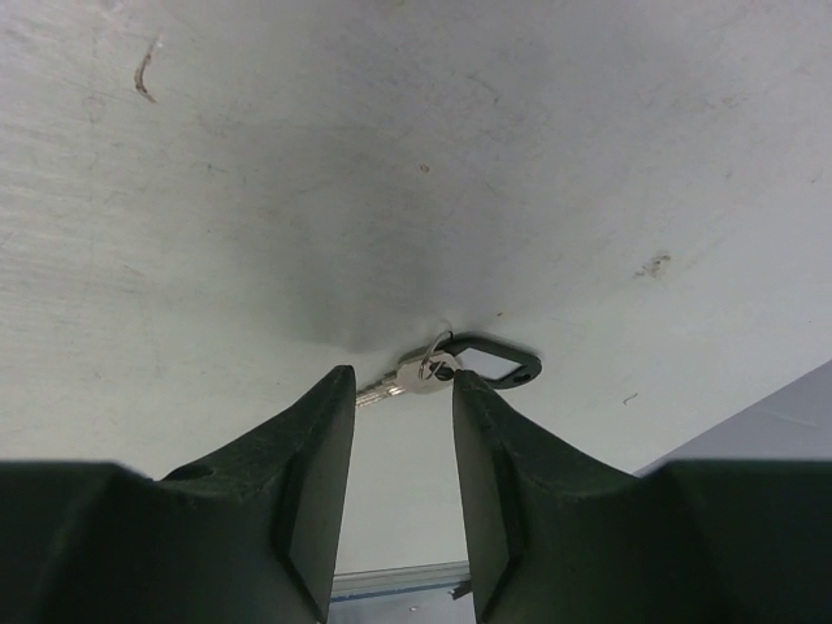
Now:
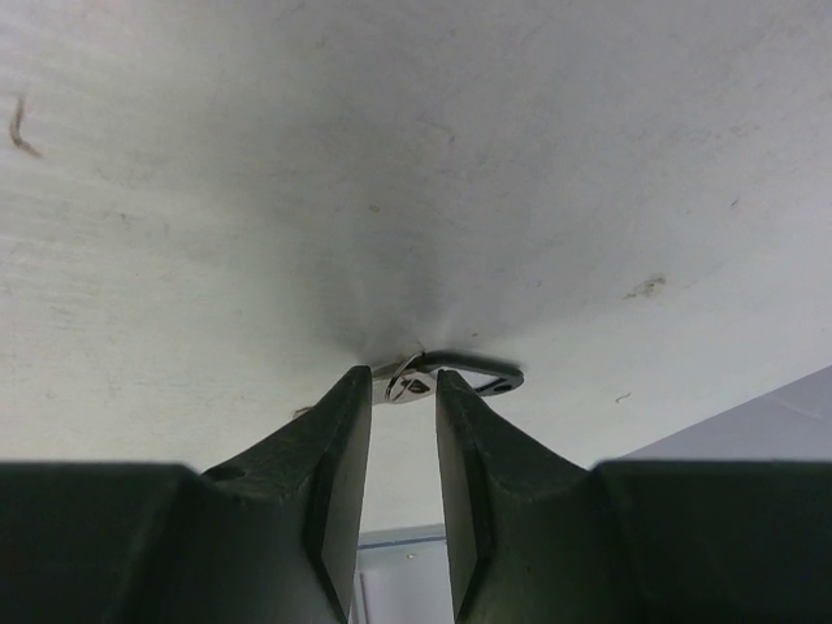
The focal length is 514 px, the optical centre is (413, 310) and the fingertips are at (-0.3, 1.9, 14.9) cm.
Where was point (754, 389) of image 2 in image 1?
[756, 391]
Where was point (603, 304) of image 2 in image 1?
[615, 284]
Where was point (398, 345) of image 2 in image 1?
[430, 324]
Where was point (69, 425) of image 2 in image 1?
[109, 414]
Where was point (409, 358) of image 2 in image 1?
[437, 339]
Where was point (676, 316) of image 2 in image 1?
[680, 301]
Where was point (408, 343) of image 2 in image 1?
[439, 323]
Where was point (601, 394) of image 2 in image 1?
[611, 393]
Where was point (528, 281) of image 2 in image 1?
[550, 254]
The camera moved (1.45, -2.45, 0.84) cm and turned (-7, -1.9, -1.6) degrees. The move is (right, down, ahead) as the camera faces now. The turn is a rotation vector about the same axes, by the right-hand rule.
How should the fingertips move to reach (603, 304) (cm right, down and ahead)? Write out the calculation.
Match in image 1: (615, 284)
Lens distortion: small
With the camera's turn undone = (615, 284) rotated by (7, 1.9, 1.6) degrees = (639, 226)
Parallax in y = 226 - 304 = -78 px
Pixels from centre = 226 - 310 = -84 px
Depth = (focal length · move down - pixels from centre · move ahead) / parallax = (514 · (-2.45) - (-84) · 0.84) / (-78) = (-1259.3 - (-70.56)) / (-78) = -1188.74 / (-78) = 15.2 cm
Right of the camera = (x - centre x) · depth / focal length = (603 - 413) · 15.2 / 514 = 5.6 cm
Down from the camera = (y - centre y) · depth / focal length = (304 - 310) · 15.2 / 514 = -0.2 cm
Offset = (right, down, depth) - fingertips = (5.6, -0.2, 15.2) - (-0.3, 1.9, 14.9) = (5.9, -2.1, 0.3) cm
Between the fingers? no
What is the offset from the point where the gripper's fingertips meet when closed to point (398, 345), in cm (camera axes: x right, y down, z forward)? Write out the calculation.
Match in image 1: (430, 324)
Lens distortion: small
With the camera's turn undone = (430, 324) rotated by (7, 1.9, 1.6) degrees = (448, 262)
Parallax in y = 262 - 345 = -83 px
Pixels from centre = 262 - 310 = -48 px
Depth = (focal length · move down - pixels from centre · move ahead) / parallax = (514 · (-2.45) - (-48) · 0.84) / (-83) = (-1259.3 - (-40.32)) / (-83) = -1218.98 / (-83) = 14.7 cm
Right of the camera = (x - centre x) · depth / focal length = (398 - 413) · 14.7 / 514 = -0.4 cm
Down from the camera = (y - centre y) · depth / focal length = (345 - 310) · 14.7 / 514 = 1.0 cm
Offset = (right, down, depth) - fingertips = (-0.4, 1.0, 14.7) - (-0.3, 1.9, 14.9) = (-0.1, -0.9, -0.2) cm
Between the fingers? maybe
